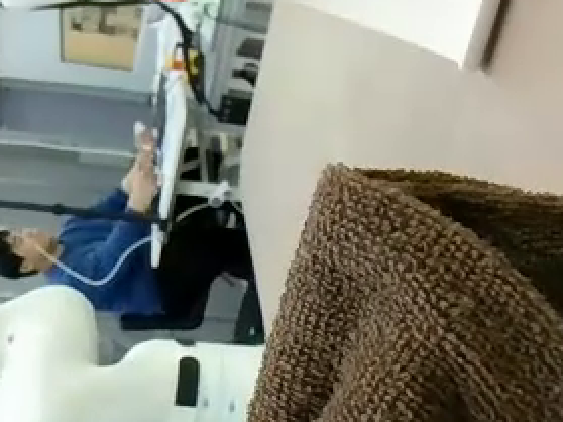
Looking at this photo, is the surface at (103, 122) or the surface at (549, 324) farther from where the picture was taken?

The surface at (103, 122) is further away.

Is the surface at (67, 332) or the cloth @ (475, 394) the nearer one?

That would be the cloth @ (475, 394).

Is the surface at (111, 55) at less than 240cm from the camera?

No

